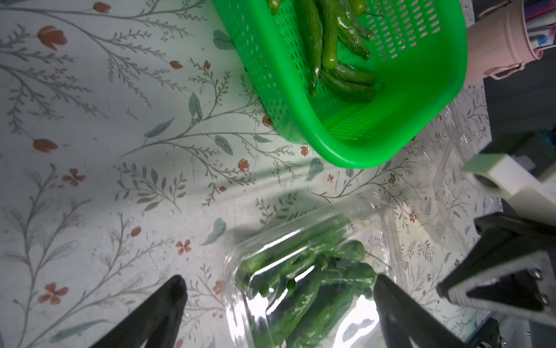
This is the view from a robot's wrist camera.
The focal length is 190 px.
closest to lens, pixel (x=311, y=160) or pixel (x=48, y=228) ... Pixel (x=48, y=228).
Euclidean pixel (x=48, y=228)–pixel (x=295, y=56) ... 10 inches.
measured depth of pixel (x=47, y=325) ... 5 inches.
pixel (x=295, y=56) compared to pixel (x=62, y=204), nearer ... Pixel (x=62, y=204).
